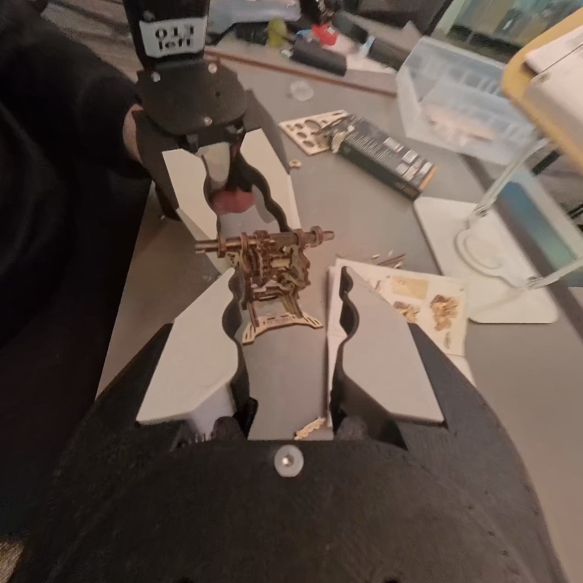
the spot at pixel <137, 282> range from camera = 247 millimeters
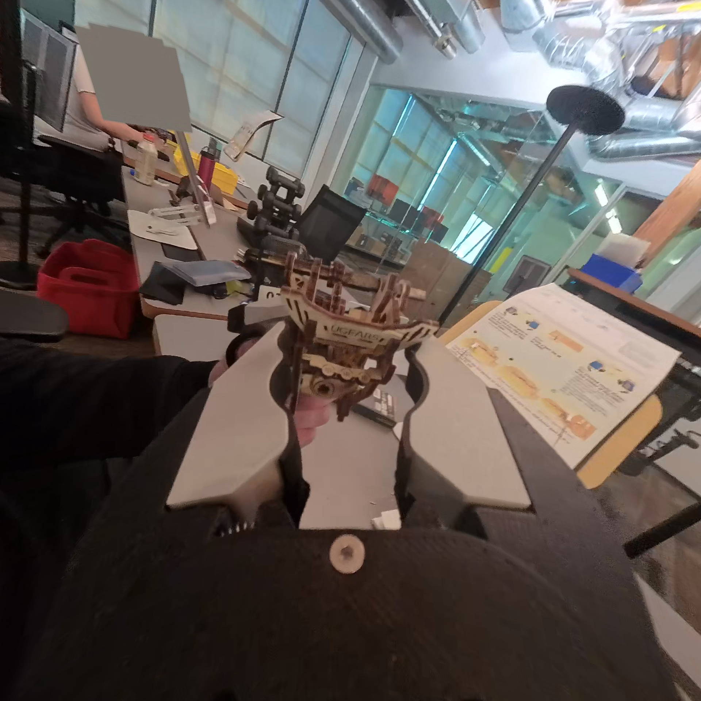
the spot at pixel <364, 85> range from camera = 4350 millimeters
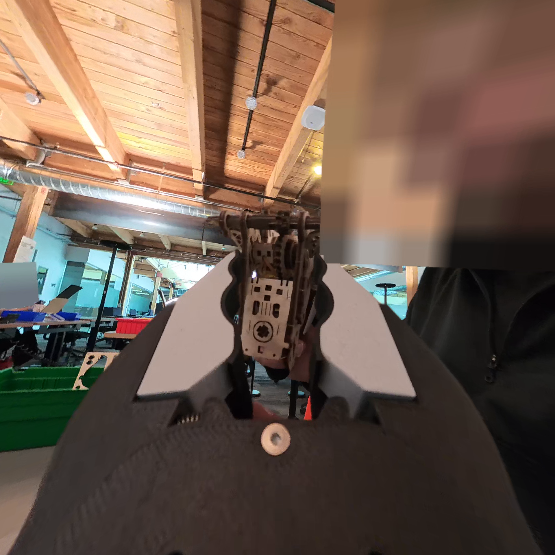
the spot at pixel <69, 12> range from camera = 2040 millimeters
